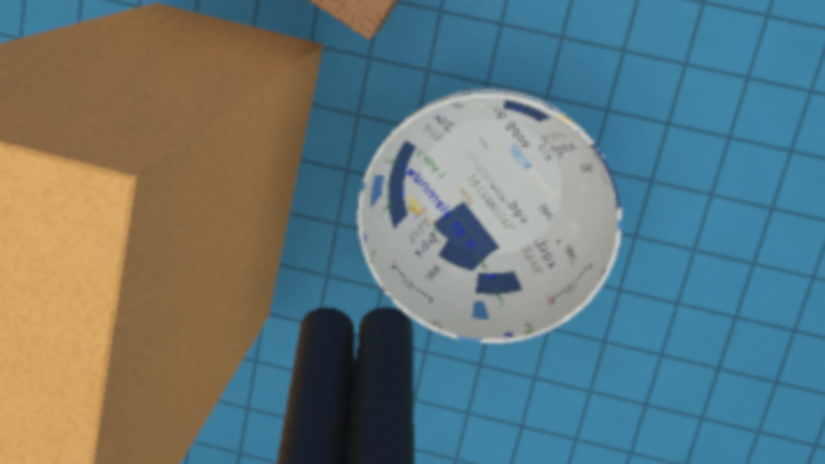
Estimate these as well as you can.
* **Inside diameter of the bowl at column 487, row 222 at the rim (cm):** 8.8 cm
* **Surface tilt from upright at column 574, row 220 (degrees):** 38 deg
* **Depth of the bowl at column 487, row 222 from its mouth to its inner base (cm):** 4.1 cm
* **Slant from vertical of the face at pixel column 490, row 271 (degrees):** 40 deg
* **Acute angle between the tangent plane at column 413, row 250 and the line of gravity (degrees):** 32 deg
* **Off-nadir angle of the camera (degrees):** 21 deg
